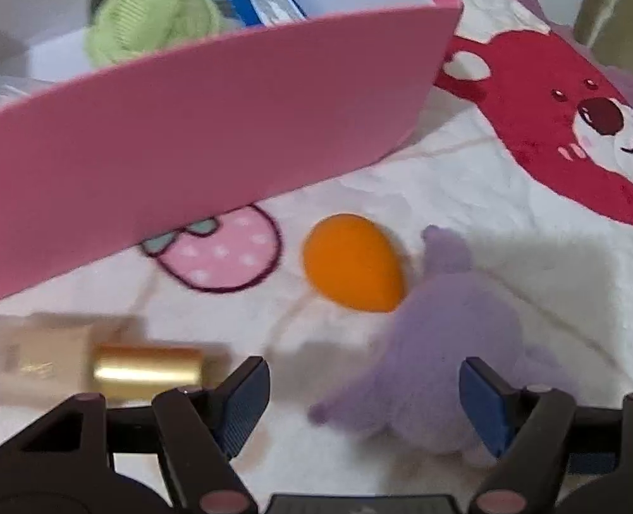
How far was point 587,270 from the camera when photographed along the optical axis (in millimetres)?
253

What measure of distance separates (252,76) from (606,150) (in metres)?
0.279

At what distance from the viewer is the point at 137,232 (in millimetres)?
227

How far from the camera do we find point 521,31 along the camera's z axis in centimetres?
37.1

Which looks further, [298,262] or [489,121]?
[489,121]

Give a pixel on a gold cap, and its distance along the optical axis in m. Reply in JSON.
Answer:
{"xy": [150, 367], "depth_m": 0.188}

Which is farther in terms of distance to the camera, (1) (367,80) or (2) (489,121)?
(2) (489,121)

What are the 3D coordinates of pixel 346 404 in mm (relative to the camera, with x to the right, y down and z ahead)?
(12, 63, 196)

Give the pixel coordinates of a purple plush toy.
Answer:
(431, 366)

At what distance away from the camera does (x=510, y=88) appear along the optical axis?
324 millimetres

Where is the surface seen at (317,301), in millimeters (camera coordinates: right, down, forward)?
(1, 21, 231)

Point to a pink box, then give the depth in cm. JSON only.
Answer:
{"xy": [153, 138], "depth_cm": 17.8}

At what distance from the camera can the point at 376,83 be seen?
0.696ft

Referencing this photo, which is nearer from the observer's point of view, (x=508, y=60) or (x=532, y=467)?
(x=532, y=467)

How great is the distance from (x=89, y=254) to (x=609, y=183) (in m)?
0.336

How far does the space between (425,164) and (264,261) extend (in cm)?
11.7

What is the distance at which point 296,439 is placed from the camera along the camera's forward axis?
0.636ft

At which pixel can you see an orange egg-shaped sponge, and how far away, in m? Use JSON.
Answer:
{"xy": [352, 265], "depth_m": 0.213}

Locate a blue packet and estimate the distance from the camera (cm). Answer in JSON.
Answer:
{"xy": [260, 2], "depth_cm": 31.7}

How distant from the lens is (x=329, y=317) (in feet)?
0.744

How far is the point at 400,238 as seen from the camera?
253 mm

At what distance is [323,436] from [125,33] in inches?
8.93
